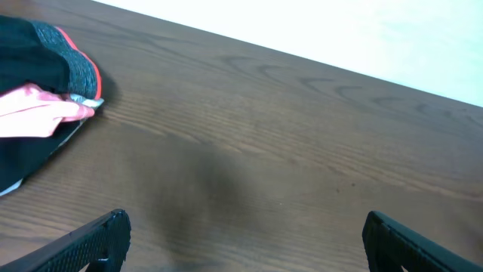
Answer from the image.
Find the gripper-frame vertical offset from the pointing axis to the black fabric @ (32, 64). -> 2.2 centimetres up
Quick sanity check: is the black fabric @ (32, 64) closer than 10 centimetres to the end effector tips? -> no
